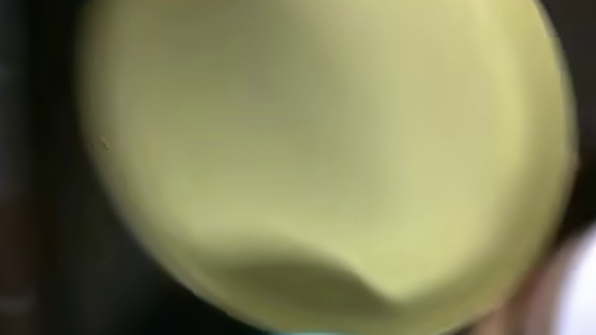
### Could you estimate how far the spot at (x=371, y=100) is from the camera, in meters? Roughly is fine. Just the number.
0.28

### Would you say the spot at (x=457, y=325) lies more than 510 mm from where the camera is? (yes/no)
no

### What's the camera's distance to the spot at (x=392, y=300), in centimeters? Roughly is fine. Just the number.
27

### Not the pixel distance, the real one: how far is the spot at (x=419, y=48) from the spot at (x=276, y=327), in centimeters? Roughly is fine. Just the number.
13

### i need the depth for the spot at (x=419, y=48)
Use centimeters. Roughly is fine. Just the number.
29

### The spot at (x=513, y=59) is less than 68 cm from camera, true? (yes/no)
yes

